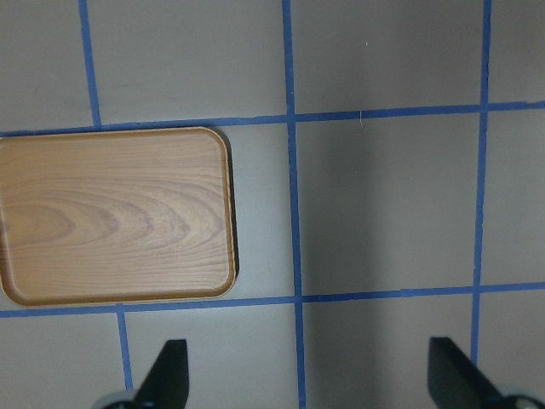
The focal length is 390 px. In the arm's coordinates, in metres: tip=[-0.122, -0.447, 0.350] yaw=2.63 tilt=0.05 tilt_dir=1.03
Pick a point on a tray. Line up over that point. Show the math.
Tray: at (114, 216)
Spot straight below the gripper: (284, 206)
Offset right in the image ≈ -0.222 m
Offset up in the image ≈ -0.010 m
Image right, in the arm's axes = (cos(yaw), sin(yaw)) = (cos(2.63), sin(2.63)) = (-0.872, 0.490)
Image up, in the arm's axes = (-sin(yaw), cos(yaw)) = (-0.490, -0.872)
Move = offset right × image right + offset up × image up = -0.222 × (-0.872, 0.490) + (-0.010) × (-0.490, -0.872) = (0.198, -0.100) m
New position = tip + move = (-0.122, -0.447) + (0.198, -0.100) = (0.076, -0.547) m
Distance to move = √(0.198² + (-0.100)²) = 0.222 m
Lined up to begin with (within 0.02 m)? 0.222 ≥ 0.02, so no
